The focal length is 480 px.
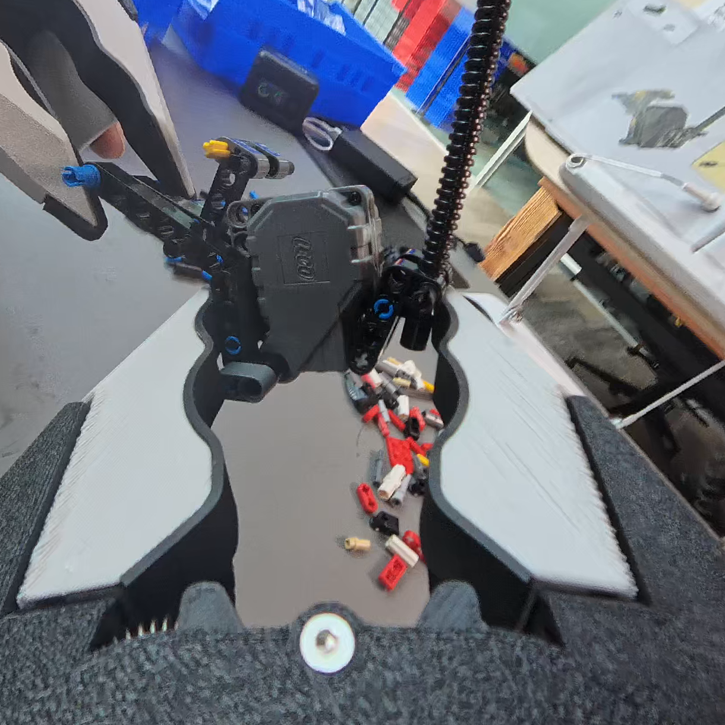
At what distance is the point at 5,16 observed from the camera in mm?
148

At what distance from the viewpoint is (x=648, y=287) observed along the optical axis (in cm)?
150.4

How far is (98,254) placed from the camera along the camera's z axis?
0.844 feet

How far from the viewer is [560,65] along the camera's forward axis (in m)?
0.388

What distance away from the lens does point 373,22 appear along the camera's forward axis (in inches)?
187.38

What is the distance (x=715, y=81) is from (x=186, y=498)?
45.0 centimetres

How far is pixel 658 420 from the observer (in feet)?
7.511

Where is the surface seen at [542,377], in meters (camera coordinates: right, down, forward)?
(0.036, 0.002, 0.100)

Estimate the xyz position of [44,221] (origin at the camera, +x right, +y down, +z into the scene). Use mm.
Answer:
(-176, -79, 248)

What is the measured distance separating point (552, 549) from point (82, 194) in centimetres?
13.9

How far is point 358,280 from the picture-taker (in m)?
0.119

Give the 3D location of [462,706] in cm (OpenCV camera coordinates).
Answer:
(0.9, 3.3, 5.0)

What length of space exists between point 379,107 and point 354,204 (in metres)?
4.430

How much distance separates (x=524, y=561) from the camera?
67 millimetres

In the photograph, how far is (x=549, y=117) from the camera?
0.384 meters
